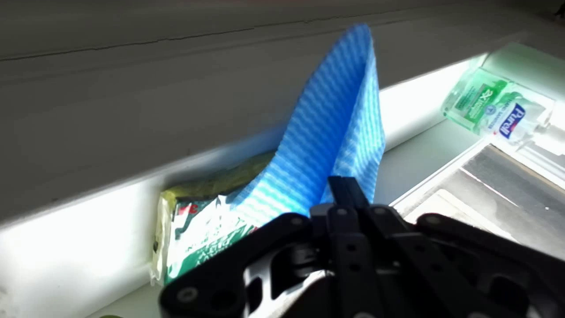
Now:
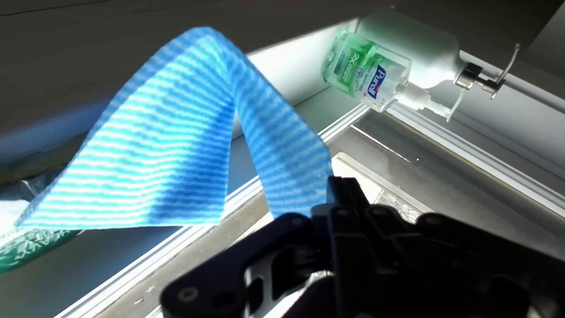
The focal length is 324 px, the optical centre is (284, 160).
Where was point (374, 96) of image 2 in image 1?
[507, 136]
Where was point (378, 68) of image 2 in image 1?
[516, 106]
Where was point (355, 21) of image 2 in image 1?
[484, 56]
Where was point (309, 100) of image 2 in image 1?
[423, 134]
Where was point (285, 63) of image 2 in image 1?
[417, 96]
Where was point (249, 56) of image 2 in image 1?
[393, 87]
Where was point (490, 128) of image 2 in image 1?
out of view
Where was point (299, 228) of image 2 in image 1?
on the gripper
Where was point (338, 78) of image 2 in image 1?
[462, 113]
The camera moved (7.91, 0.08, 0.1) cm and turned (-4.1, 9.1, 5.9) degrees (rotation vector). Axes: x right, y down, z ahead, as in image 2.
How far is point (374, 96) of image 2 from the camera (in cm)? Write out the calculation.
In image 1: (507, 136)
Lens distortion: small
With the camera's turn undone = (507, 136) rotated by (4.1, -9.1, -5.9) degrees = (436, 97)
Parallax in x = 436 − 374 = 62 px
Pixels from centre = 436 − 284 = 152 px
Depth = (focal length × move right − pixels from centre × move ahead) / parallax = (324 × 7.91 − 152 × 0.1) / 62 = (2562.84 − 15.2) / 62 = 2547.64 / 62 = 41.1 cm
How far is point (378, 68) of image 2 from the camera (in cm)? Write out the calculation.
In image 1: (516, 106)
Lens distortion: small
With the camera's turn undone = (516, 106) rotated by (4.1, -9.1, -5.9) degrees = (441, 68)
Parallax in x = 441 − 378 = 63 px
Pixels from centre = 441 − 284 = 157 px
Depth = (focal length × move right − pixels from centre × move ahead) / parallax = (324 × 7.91 − 157 × 0.1) / 63 = (2562.84 − 15.7) / 63 = 2547.14 / 63 = 40.4 cm
